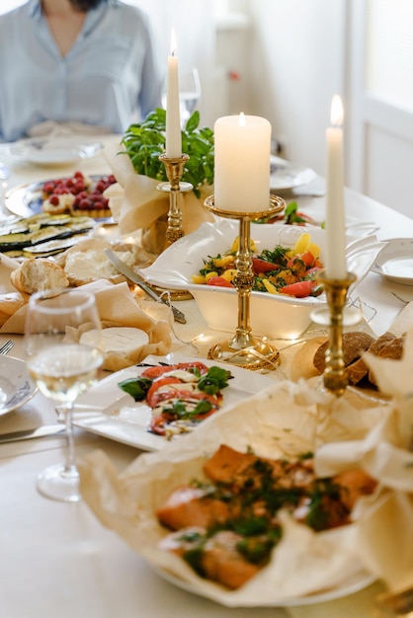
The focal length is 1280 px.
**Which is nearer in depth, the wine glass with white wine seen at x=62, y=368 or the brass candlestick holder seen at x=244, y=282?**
wine glass with white wine

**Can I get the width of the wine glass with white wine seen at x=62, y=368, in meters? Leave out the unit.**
0.068

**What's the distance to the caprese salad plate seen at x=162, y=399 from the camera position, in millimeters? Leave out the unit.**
1408

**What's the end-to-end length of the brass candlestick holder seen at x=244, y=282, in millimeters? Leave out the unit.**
188

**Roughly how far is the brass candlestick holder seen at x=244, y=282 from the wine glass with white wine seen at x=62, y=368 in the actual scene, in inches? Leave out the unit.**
13.5

